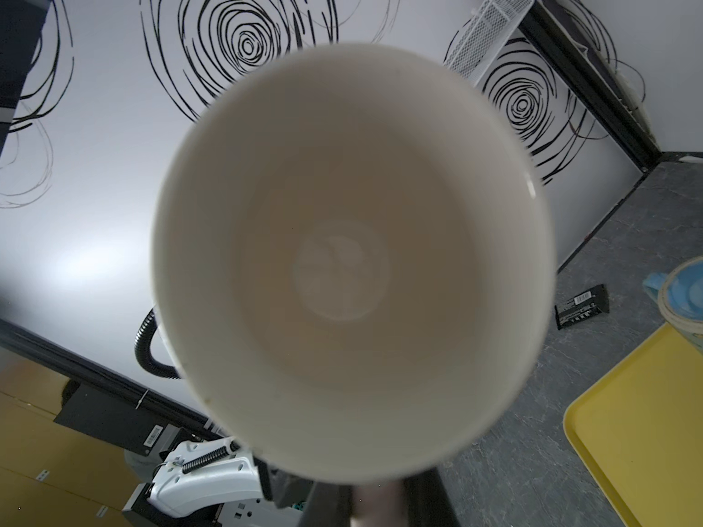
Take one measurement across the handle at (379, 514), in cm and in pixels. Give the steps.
Real size ≈ 1.1 cm
Edge pixels: (353, 514), (407, 514)
Size in the image = 407 - 353 = 54 px
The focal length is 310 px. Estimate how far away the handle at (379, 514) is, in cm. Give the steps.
Depth = focal length × real size / size in the image = 310 × 1.1 / 54 = 6.3 cm
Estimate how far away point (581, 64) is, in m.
0.529
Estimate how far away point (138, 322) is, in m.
0.645
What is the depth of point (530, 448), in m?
0.469
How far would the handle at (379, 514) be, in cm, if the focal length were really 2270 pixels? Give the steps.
Depth = focal length × real size / size in the image = 2270 × 1.1 / 54 = 46.2 cm
